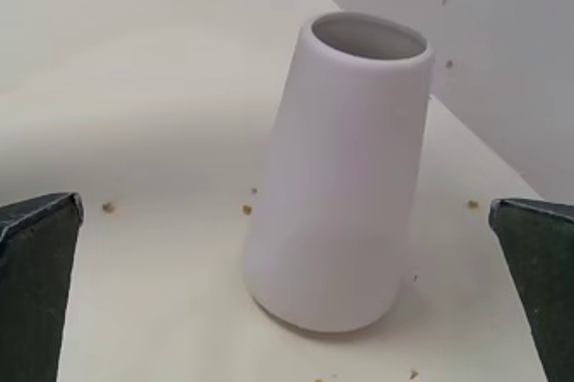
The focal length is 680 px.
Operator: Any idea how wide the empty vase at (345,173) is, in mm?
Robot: 70 millimetres
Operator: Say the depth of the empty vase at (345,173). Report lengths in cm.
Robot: 28.2 centimetres
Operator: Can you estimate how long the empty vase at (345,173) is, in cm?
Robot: 14.7 centimetres
